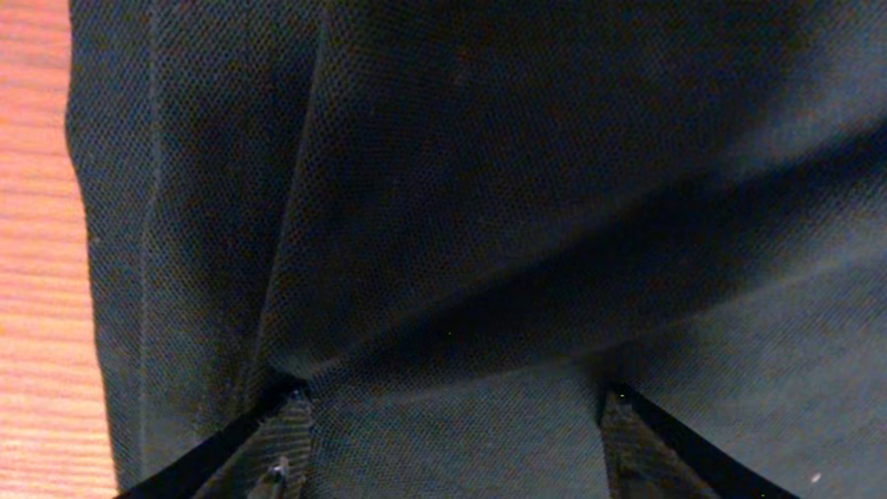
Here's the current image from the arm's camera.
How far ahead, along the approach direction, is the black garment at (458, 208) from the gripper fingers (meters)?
roughly 0.007 m

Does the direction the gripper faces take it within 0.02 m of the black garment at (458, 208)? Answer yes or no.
no

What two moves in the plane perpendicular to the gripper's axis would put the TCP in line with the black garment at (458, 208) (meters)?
right: 0.003 m, up: 0.042 m

